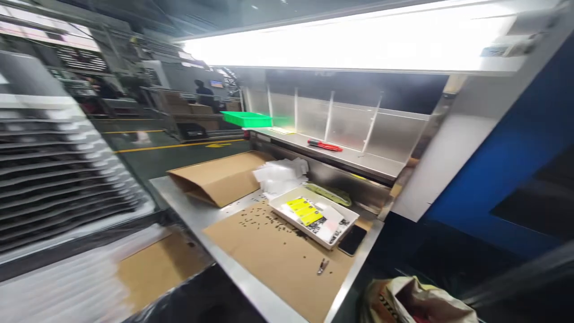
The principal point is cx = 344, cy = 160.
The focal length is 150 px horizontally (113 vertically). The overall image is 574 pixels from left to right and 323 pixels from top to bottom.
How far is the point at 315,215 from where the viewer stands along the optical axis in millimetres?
686

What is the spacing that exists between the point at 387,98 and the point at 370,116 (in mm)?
98

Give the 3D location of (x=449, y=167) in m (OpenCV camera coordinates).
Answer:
(0.372, 0.033, 0.520)

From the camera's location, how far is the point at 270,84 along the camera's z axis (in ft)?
2.56

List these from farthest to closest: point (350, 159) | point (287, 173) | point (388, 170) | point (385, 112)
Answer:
point (287, 173) > point (350, 159) > point (388, 170) > point (385, 112)

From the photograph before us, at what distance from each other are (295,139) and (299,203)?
1.537 feet

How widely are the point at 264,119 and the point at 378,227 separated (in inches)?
38.62

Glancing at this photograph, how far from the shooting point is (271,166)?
83.8cm

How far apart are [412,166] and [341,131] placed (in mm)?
357

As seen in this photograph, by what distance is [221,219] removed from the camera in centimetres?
63.8

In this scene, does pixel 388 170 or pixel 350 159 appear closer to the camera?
pixel 388 170

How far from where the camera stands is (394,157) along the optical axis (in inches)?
23.65

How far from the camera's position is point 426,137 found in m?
0.50

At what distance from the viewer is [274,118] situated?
881 millimetres

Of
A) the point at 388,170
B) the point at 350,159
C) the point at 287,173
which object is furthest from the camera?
the point at 287,173

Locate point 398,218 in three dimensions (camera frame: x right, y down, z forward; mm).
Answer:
(257, 373, 711)

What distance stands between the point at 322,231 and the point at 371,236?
22.2 centimetres

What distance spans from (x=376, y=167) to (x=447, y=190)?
29.6 cm

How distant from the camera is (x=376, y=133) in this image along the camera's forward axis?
0.60 metres

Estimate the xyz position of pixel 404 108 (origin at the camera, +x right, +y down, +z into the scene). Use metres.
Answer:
(0.205, -0.237, 0.503)

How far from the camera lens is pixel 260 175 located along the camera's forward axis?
797 millimetres

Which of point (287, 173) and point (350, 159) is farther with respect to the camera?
point (287, 173)

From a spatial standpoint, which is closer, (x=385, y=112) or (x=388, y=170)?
(x=385, y=112)
